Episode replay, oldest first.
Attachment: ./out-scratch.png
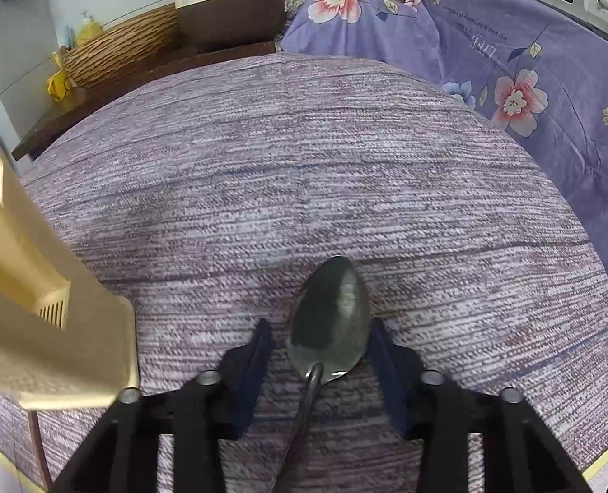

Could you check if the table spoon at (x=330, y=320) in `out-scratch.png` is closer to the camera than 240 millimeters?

Yes

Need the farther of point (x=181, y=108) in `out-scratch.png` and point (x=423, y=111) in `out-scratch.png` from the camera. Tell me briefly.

Point (x=181, y=108) in `out-scratch.png`, it's more distant.

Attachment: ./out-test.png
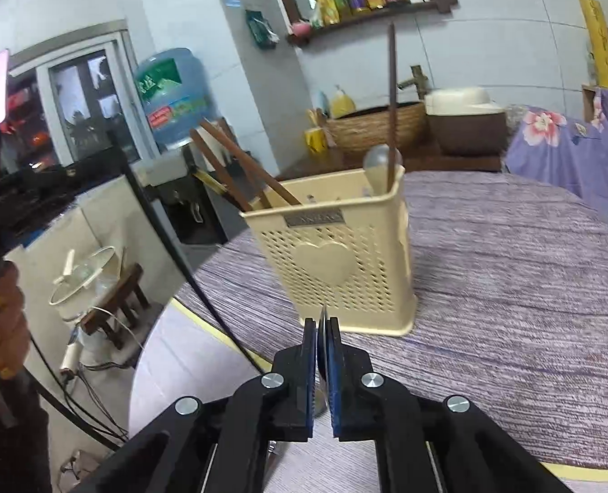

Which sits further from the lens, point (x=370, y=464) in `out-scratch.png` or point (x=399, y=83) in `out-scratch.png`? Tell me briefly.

It's point (x=399, y=83) in `out-scratch.png`.

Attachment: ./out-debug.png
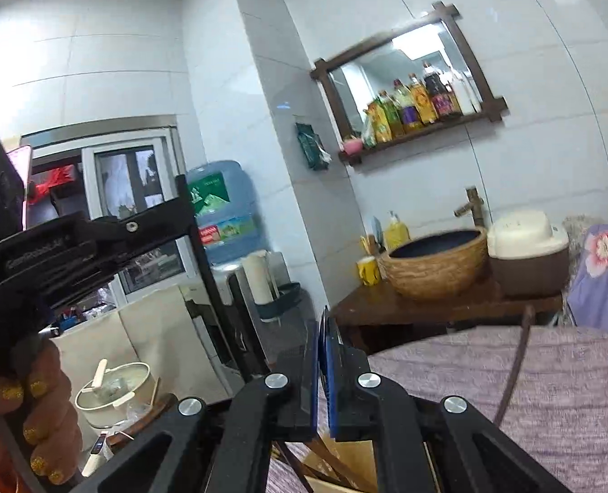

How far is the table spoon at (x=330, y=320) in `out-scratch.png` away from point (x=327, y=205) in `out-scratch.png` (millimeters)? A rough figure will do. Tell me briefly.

My estimate is 79 millimeters.

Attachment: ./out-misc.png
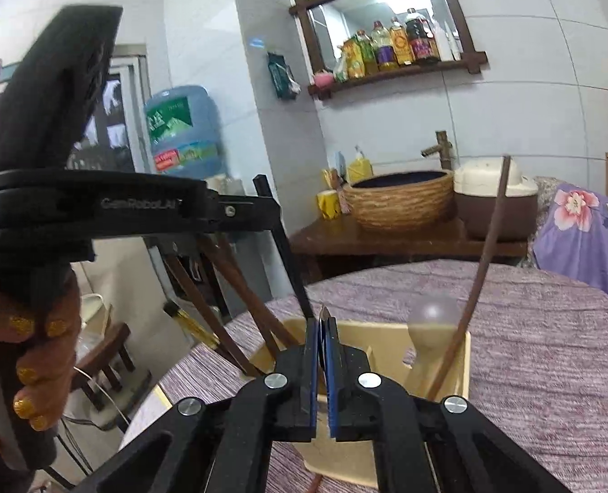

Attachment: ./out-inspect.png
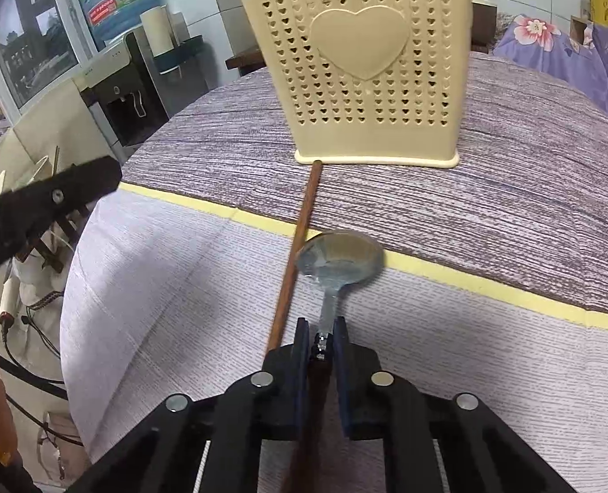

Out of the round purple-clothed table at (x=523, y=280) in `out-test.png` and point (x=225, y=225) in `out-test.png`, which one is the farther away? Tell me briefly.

My answer is point (x=225, y=225) in `out-test.png`.

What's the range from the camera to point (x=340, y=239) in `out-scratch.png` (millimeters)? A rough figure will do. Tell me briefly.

155 millimeters.

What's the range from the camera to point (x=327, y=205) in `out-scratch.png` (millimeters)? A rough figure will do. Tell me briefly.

Looks like 171 millimeters.

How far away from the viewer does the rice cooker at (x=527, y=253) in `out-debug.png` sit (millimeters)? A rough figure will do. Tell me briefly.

It's about 485 millimeters away.

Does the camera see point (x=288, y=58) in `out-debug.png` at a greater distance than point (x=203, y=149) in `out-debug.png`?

No

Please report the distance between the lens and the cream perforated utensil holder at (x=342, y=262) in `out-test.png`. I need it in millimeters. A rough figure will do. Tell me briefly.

Estimated at 236 millimeters.

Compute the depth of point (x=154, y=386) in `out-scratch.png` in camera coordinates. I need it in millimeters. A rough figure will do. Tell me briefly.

Close to 112 millimeters.

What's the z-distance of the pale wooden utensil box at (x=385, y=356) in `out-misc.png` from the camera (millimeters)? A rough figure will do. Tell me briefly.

Depth: 189 millimeters.

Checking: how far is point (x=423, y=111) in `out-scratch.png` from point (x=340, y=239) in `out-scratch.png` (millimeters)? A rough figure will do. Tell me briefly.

My estimate is 182 millimeters.

